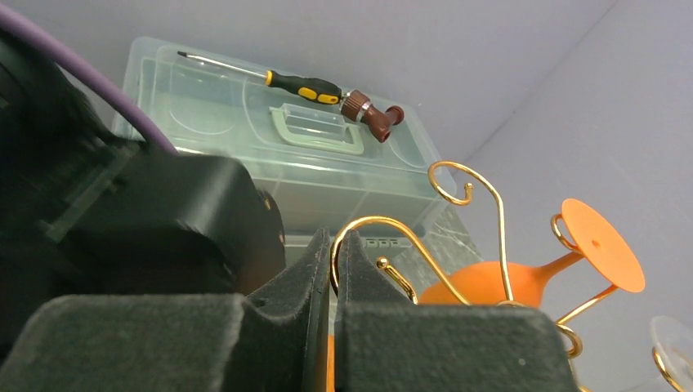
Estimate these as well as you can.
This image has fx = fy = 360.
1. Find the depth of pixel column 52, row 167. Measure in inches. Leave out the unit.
4.5
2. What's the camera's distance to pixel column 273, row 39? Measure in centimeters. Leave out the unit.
45.9
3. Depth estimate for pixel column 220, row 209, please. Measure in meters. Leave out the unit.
0.108
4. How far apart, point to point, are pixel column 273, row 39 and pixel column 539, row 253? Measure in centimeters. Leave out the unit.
59.6
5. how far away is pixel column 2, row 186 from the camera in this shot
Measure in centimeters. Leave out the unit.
10.6
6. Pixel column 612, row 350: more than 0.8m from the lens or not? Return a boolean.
False
